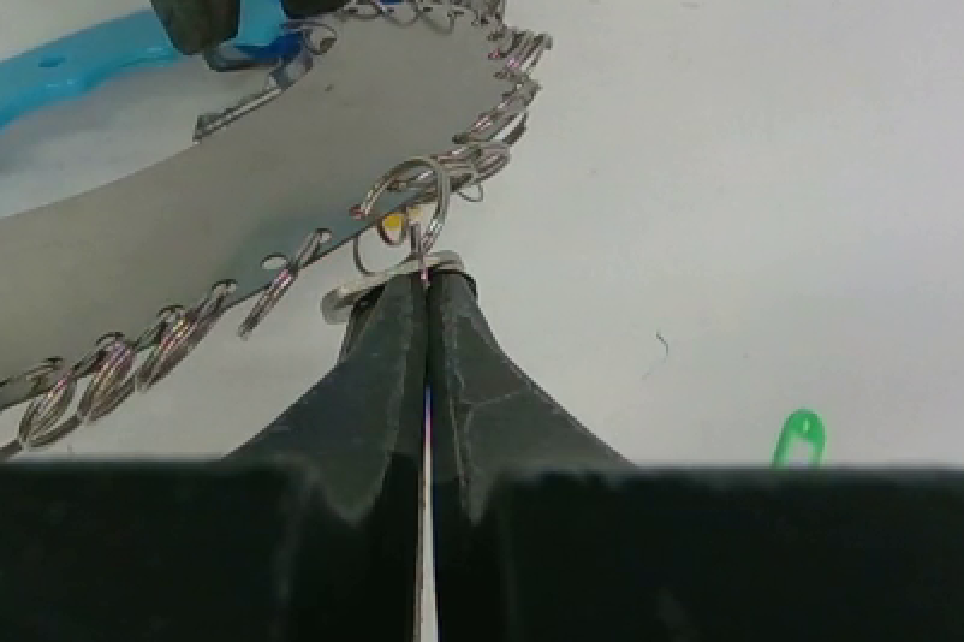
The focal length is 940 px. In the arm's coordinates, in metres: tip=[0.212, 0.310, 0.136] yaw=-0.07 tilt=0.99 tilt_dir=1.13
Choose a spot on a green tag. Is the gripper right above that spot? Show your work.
Green tag: pixel (804, 436)
Where the gripper would land: (217, 250)
Error right in the picture ≈ 0.230 m
Error up in the picture ≈ -0.080 m
Picture right, in the arm's axes = (cos(yaw), sin(yaw)) = (cos(-0.07), sin(-0.07)) = (0.998, -0.070)
Picture up, in the arm's axes = (-sin(yaw), cos(yaw)) = (0.070, 0.998)
Move = error right × picture right + error up × picture up = 0.230 × (0.998, -0.070) + (-0.080) × (0.070, 0.998) = (0.224, -0.096) m
New position = tip + move = (0.212, 0.310) + (0.224, -0.096) = (0.436, 0.214) m
Length of the move = √(0.224² + (-0.096)²) = 0.244 m
Lined up (within 0.02 m)? 0.244 ≥ 0.02, so no
